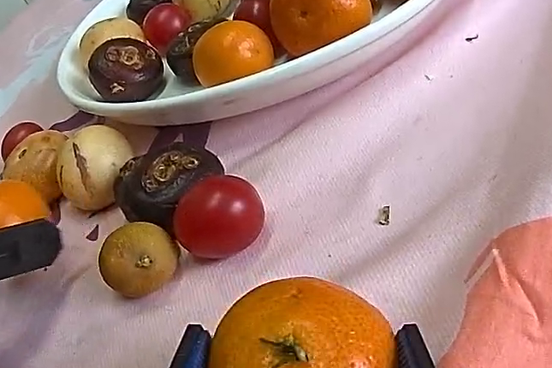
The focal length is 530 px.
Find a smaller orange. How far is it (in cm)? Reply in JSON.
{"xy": [237, 49], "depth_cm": 22.6}
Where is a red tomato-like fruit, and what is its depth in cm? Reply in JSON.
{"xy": [217, 219], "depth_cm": 17.4}
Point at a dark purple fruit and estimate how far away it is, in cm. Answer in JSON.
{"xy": [122, 68], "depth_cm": 26.0}
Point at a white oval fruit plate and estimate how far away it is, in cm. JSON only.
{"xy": [184, 103], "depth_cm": 20.9}
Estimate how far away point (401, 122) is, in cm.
21.0
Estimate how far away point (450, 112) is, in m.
0.21
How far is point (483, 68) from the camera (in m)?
0.22
